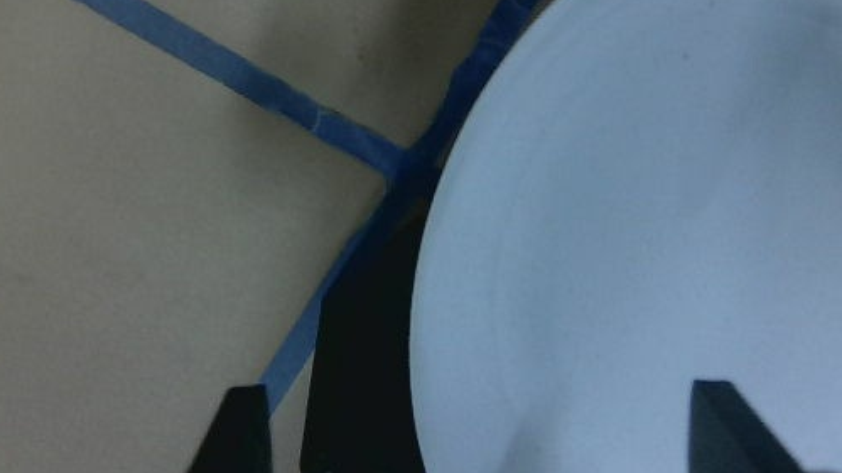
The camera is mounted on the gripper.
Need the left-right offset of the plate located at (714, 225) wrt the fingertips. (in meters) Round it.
right by 0.07
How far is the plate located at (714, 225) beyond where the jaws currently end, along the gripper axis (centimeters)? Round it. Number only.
5
